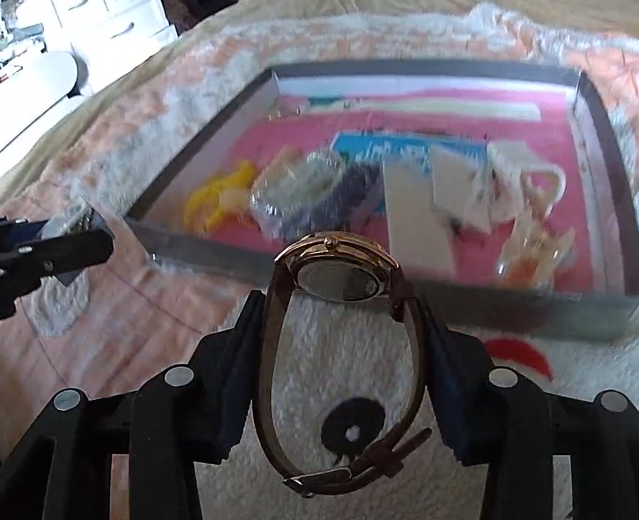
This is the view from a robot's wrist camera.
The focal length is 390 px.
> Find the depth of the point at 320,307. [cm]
approx. 20.7 cm
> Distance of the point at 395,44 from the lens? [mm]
approx. 422 mm
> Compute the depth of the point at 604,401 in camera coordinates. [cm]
approx. 6.3 cm
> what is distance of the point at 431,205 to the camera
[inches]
approx. 8.0 in
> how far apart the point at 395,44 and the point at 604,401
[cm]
approx. 46.7 cm
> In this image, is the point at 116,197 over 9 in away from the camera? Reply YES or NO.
YES
